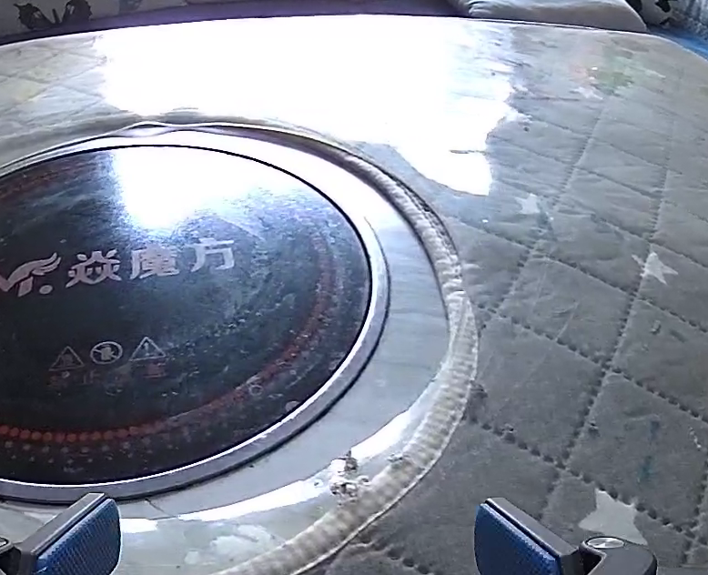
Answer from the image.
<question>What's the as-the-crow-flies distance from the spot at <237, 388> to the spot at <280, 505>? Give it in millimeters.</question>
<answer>53</answer>
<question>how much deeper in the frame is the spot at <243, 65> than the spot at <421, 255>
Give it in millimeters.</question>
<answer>165</answer>
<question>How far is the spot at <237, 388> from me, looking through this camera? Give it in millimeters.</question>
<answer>235</answer>
